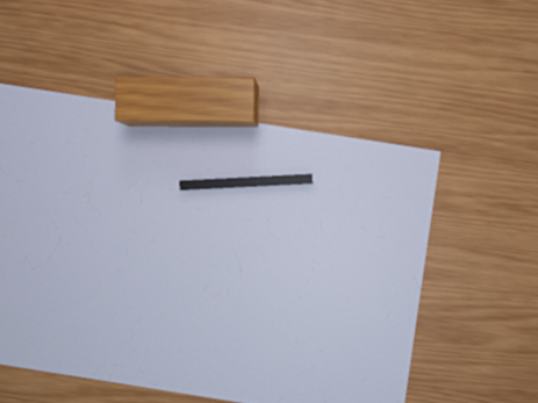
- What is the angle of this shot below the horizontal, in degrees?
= 84
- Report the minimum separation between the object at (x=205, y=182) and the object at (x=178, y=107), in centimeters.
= 4.4
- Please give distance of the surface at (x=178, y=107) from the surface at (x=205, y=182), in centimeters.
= 6.8
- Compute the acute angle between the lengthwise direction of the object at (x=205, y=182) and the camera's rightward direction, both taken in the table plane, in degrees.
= 3
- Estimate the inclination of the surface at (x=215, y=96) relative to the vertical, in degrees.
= 90
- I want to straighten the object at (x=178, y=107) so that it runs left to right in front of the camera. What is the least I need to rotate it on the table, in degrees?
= 0
